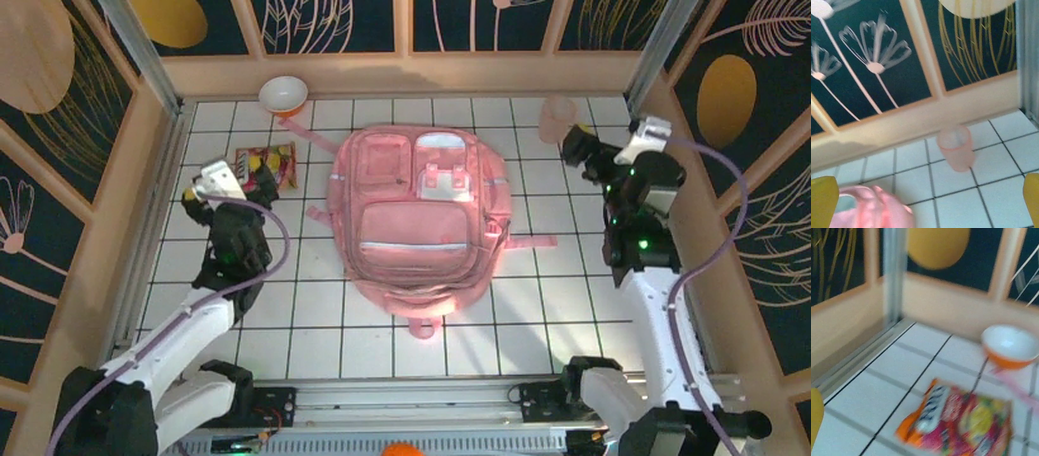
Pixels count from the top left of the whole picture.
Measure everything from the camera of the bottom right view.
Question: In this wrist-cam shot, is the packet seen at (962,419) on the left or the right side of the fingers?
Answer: right

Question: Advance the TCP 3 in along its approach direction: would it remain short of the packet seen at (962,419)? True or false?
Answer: True.

